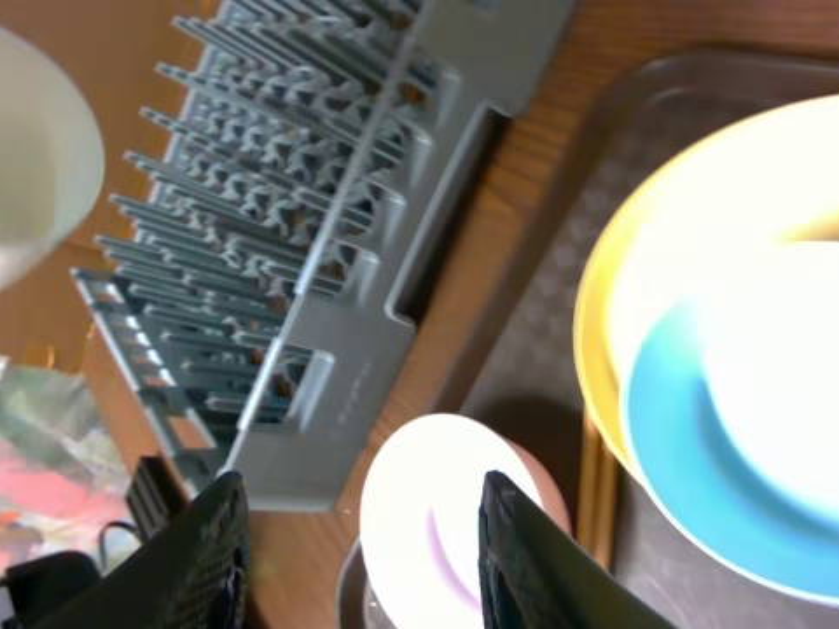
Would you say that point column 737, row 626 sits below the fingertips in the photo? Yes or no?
yes
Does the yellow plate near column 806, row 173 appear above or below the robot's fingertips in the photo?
above
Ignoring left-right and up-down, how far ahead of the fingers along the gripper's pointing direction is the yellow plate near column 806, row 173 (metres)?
0.164 m
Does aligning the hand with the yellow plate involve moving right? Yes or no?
yes
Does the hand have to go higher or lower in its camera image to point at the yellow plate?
up
